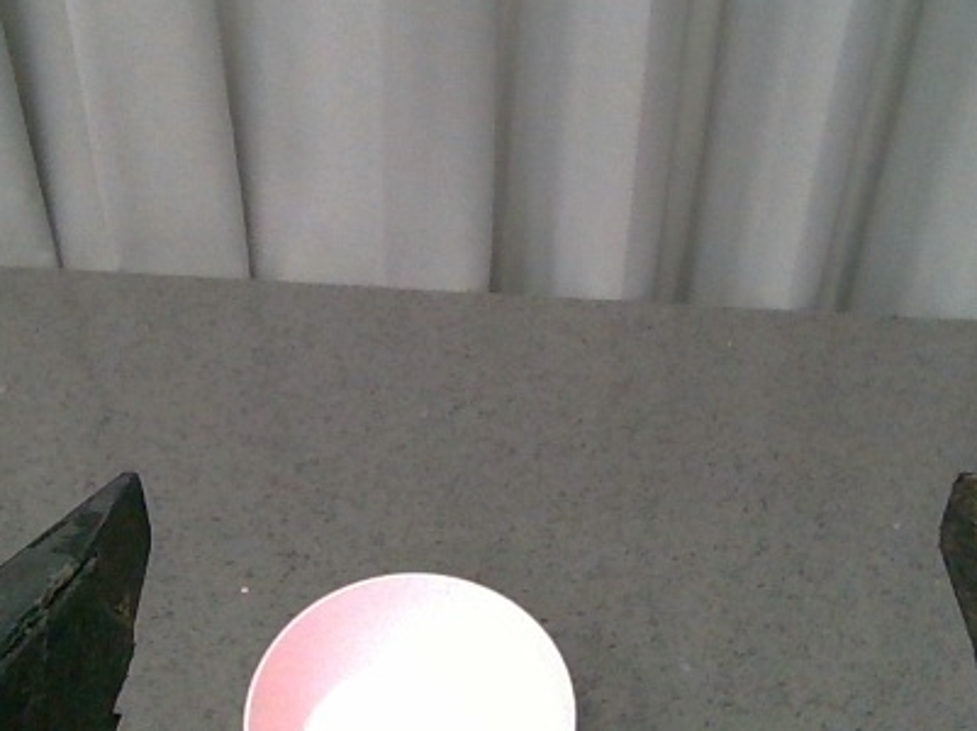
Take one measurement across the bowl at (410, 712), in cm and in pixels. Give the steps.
Real span ~ 12.5 cm
Edges: (244, 712), (578, 712)
Span in pixels = 578 - 244 = 334 px
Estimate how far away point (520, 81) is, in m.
0.642
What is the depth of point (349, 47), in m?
0.606
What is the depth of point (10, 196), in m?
0.684
